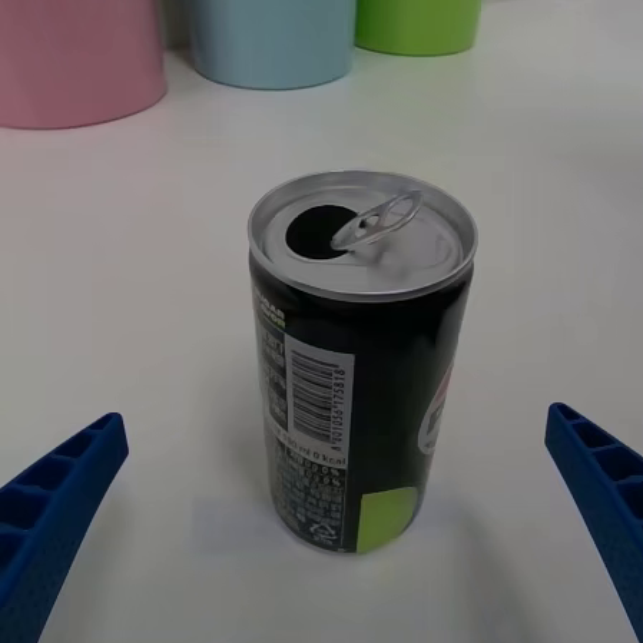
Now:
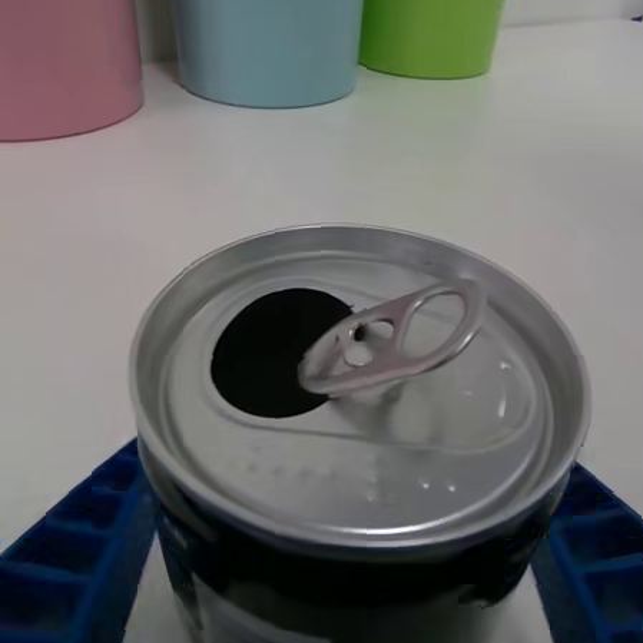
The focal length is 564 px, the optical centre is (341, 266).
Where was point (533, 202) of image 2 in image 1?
[508, 160]
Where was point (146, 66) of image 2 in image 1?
[166, 53]
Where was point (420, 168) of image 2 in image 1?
[411, 135]
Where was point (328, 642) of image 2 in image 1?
[353, 356]
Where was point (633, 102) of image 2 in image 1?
[605, 69]
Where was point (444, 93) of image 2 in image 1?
[433, 68]
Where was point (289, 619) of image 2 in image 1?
[334, 343]
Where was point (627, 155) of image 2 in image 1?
[594, 117]
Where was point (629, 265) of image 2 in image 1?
[585, 208]
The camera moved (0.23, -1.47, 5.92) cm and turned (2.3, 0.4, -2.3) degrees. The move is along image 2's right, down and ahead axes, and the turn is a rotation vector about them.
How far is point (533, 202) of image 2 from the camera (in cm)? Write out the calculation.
In image 1: (508, 160)
Lens distortion: small
With the camera's turn undone = (508, 160) rotated by (-2.3, -0.4, 2.3) degrees = (506, 190)
Parallax in x = 506 − 533 = -27 px
Pixels from centre = 506 − 341 = 165 px
Depth = (focal length × move right − pixels from centre × move ahead) ÷ parallax = (564 × 0.23 − 165 × 5.92) ÷ (-27) = (129.72 − 976.8) ÷ (-27) = -847.08 ÷ (-27) = 31.4 cm
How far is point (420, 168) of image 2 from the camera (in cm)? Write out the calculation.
In image 1: (411, 135)
Lens distortion: small
With the camera's turn undone = (411, 135) rotated by (-2.3, -0.4, 2.3) degrees = (411, 162)
Parallax in x = 411 − 420 = -9 px, too small to triangulate
Depth by eye ≈ 35.5 cm
